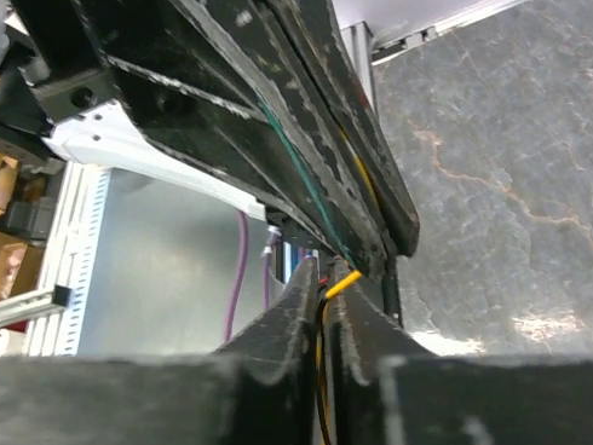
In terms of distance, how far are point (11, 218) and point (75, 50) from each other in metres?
2.526

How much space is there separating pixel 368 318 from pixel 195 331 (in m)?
0.512

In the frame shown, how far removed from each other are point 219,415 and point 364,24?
67.8 centimetres

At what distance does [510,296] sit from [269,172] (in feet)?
1.207

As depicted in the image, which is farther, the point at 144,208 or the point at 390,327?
the point at 144,208

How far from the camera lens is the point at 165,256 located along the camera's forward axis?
0.658 metres

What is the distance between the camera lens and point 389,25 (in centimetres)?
63.5

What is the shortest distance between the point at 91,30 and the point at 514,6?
1.806 ft

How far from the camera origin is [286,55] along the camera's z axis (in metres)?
0.085

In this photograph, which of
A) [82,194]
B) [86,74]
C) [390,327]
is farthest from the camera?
[82,194]

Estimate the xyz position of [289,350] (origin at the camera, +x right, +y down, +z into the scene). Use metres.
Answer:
(-0.001, 0.022, 0.081)

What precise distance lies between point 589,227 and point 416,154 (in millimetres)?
190

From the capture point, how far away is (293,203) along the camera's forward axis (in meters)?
0.101

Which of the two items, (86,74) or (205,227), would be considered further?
(205,227)

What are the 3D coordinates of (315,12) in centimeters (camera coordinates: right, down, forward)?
(0.4, -3.9, 8.7)

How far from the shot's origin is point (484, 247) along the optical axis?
436 mm

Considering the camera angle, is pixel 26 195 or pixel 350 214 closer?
pixel 350 214

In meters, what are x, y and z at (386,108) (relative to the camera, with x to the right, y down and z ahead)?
(0.109, -0.138, 0.563)

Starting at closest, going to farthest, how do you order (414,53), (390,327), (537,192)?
(390,327), (537,192), (414,53)

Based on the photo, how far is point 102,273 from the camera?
2.337 feet

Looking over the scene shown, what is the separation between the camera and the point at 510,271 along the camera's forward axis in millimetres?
416

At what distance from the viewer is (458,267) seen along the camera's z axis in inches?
17.41

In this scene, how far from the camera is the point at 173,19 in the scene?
0.107 metres
